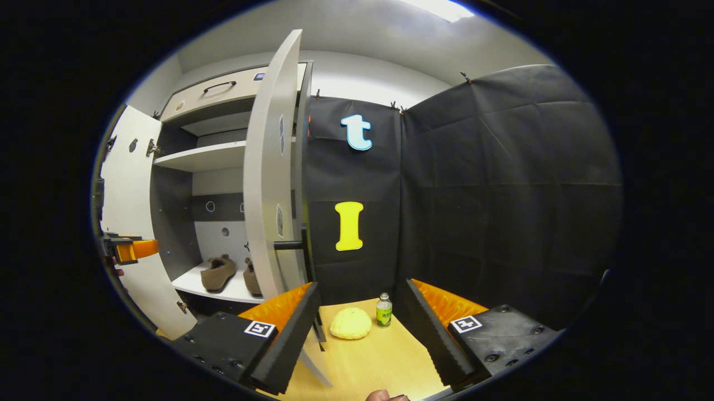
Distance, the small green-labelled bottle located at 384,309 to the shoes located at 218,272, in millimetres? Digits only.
617
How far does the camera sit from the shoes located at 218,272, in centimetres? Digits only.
38.8
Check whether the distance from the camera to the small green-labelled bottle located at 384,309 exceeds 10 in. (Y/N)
Y.
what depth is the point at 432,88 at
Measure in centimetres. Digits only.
136.8
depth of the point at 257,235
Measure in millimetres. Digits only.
121
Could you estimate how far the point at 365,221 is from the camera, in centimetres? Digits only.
109.4
